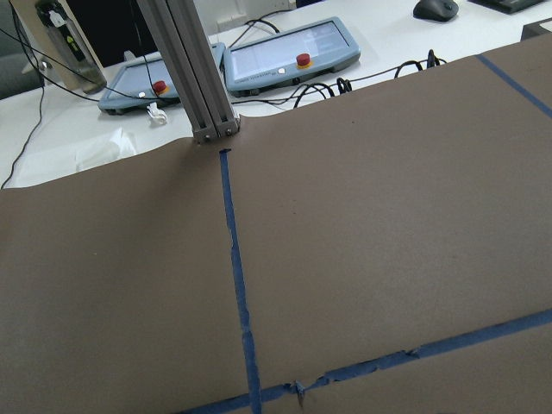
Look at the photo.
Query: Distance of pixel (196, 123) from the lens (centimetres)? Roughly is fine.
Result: 56cm
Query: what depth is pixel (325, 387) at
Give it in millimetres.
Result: 315mm
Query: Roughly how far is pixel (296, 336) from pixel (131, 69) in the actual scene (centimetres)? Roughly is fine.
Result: 93cm
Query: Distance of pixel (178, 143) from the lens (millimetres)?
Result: 608mm
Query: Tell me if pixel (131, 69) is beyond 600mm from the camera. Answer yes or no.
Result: yes
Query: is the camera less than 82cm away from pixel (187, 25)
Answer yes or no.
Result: yes
